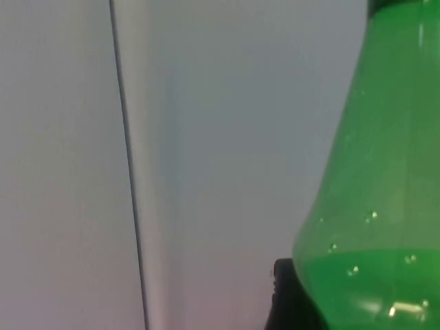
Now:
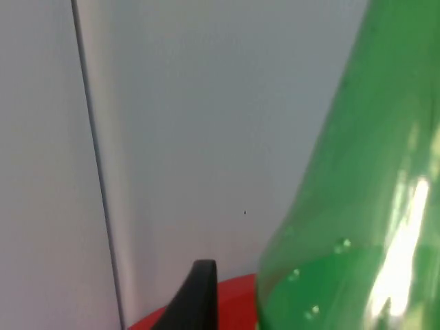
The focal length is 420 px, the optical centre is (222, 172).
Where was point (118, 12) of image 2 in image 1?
[161, 112]
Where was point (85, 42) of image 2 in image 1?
[132, 139]
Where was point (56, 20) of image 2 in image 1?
[108, 124]
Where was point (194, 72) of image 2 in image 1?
[226, 157]
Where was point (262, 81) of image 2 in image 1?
[288, 159]
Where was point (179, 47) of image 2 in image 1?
[214, 136]
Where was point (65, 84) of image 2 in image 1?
[113, 177]
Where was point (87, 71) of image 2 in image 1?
[132, 164]
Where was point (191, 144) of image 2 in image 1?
[222, 221]
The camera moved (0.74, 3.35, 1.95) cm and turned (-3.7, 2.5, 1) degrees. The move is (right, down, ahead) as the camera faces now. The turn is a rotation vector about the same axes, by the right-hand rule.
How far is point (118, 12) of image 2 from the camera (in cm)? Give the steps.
Same point in image 1: (161, 112)
Lens distortion: small
Corrected for the turn = (161, 112) rotated by (3.7, -2.5, -1) degrees = (140, 85)
Shift in y = 85 - 12 = 73 px
Pixels from centre = 85 - 172 = -87 px
Depth = (focal length × move down - pixels from centre × move ahead) / shift = (420 × 3.35 - (-87) × 1.95) / 73 = (1407 - (-169.65)) / 73 = 1576.65 / 73 = 21.6 cm
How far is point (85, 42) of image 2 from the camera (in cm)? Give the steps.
Same point in image 1: (132, 139)
Lens distortion: small
Corrected for the turn = (132, 139) rotated by (3.7, -2.5, -1) degrees = (111, 113)
Shift in y = 113 - 42 = 71 px
Pixels from centre = 113 - 172 = -59 px
Depth = (focal length × move down - pixels from centre × move ahead) / shift = (420 × 3.35 - (-59) × 1.95) / 71 = (1407 - (-115.05)) / 71 = 1522.05 / 71 = 21.4 cm
